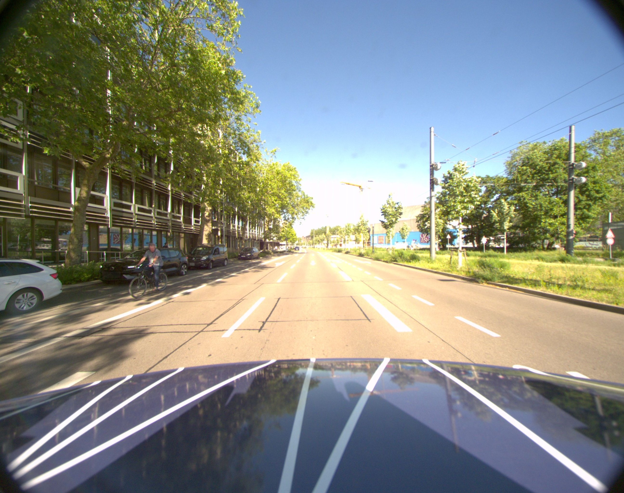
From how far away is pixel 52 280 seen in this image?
6351 millimetres

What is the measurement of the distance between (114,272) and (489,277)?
14292mm

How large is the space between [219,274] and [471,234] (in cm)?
5517

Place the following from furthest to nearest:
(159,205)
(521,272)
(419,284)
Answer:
(159,205) → (521,272) → (419,284)

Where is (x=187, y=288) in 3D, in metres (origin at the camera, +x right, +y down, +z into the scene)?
(-5.48, 1.71, 9.53)

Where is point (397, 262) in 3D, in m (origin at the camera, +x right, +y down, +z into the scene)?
(6.49, 1.01, 16.98)

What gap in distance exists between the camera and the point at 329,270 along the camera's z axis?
1452 centimetres

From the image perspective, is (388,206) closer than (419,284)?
No

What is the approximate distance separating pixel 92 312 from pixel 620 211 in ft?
234

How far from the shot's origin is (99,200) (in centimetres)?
1759

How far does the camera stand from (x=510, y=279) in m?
8.34

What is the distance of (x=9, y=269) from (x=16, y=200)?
10.9 m

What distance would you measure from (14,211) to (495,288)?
24.0 meters

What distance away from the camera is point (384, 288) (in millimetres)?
8137

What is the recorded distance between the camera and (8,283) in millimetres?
5379

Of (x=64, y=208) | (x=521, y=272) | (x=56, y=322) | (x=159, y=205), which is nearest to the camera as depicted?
(x=56, y=322)

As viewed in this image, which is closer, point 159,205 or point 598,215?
point 159,205

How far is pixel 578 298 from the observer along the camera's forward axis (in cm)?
572

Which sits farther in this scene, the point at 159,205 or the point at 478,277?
the point at 159,205

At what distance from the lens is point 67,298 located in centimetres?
774

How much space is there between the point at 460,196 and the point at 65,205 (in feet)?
77.4

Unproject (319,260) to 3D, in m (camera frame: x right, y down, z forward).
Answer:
(0.72, 1.24, 23.99)

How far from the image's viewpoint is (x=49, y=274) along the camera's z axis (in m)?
6.37
